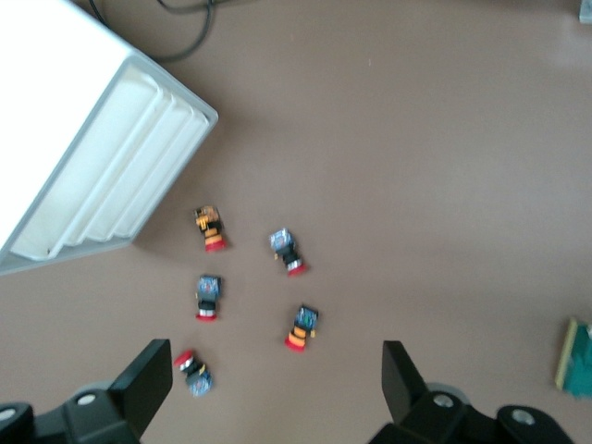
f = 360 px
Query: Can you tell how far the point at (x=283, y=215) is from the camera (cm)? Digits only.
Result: 63.3
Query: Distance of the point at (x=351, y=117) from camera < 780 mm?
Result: Yes.
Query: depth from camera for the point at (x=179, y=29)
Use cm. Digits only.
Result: 62.0
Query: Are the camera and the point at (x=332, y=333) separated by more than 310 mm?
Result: Yes.
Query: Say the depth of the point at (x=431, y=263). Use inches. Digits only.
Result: 24.5
